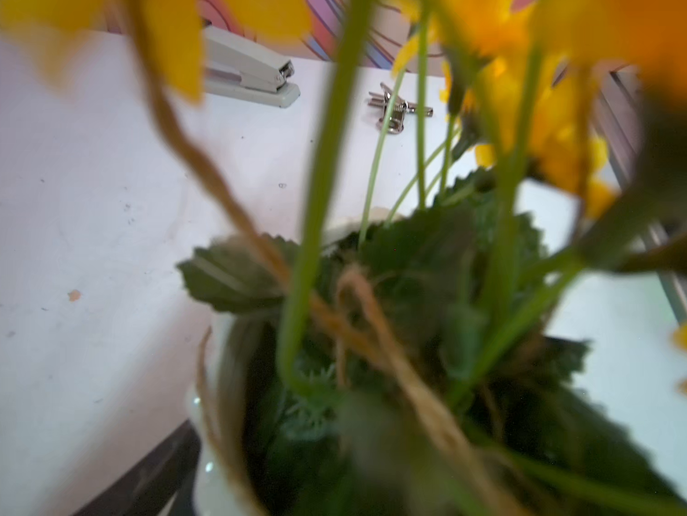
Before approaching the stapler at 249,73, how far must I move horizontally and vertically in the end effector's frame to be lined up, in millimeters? 126 mm to the left, 87 mm up
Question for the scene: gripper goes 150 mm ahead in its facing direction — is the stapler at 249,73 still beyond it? yes
